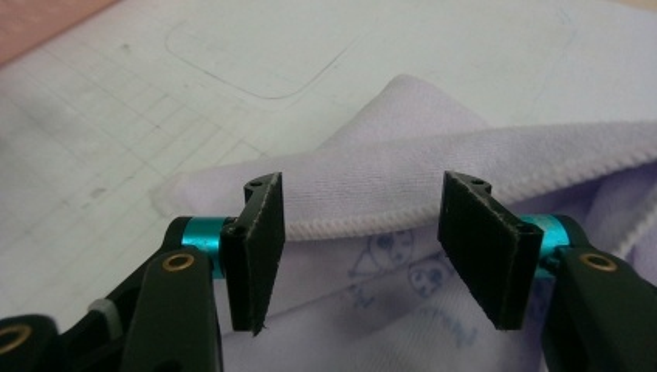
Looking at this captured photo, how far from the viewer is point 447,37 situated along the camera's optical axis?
24.8cm

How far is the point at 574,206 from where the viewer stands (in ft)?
0.518

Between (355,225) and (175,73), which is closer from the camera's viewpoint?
(355,225)

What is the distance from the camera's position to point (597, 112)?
20.2 cm

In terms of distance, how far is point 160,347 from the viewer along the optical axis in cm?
4.8

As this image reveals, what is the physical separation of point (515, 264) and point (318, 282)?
98 millimetres

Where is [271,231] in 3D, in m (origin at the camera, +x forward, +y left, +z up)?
(0.091, 0.015, -0.012)

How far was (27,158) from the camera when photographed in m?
0.218

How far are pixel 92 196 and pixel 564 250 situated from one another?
23.0 centimetres

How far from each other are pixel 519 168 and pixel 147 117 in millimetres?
226

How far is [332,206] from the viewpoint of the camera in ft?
0.487

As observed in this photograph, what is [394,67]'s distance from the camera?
0.236 metres

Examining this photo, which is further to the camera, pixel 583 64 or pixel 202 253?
pixel 583 64

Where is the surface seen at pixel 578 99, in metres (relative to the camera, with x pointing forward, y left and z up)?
(0.209, -0.157, 0.054)

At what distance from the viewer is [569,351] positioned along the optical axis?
0.207ft

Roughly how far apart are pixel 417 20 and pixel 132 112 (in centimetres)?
22.3

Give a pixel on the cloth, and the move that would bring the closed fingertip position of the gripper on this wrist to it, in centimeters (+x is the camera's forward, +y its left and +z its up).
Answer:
[402, 169], offset (3.8, -2.4, 1.6)

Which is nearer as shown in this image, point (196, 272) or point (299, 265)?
point (196, 272)
